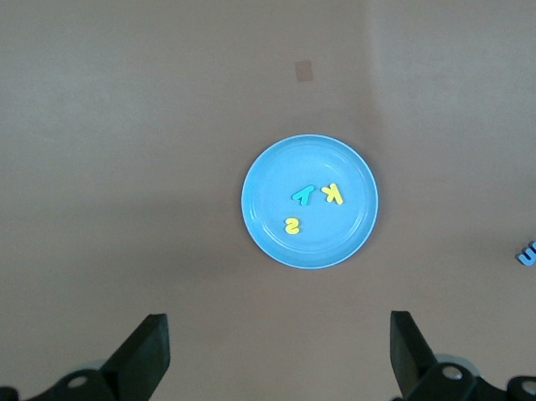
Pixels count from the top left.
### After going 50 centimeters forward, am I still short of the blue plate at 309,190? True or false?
False.

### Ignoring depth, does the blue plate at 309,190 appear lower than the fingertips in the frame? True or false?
False.

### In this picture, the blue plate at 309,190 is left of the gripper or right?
right

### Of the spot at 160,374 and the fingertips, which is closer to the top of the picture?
The fingertips.

